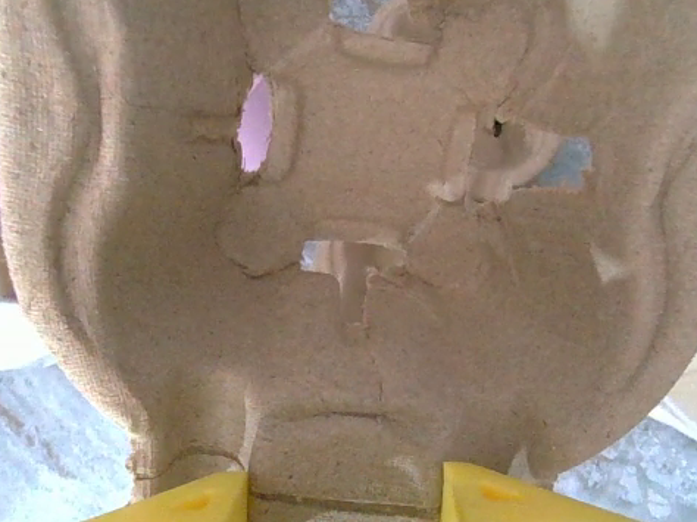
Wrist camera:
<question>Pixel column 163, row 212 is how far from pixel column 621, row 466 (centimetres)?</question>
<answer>32.7 cm</answer>
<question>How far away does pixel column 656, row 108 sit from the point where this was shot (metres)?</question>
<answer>0.079 m</answer>
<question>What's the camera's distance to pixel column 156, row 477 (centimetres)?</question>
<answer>9.2 cm</answer>
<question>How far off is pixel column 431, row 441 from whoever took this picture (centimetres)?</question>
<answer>9.0 cm</answer>
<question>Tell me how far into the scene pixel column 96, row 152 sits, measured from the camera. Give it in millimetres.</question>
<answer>78 mm</answer>
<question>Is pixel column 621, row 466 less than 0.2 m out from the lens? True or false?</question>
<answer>false</answer>
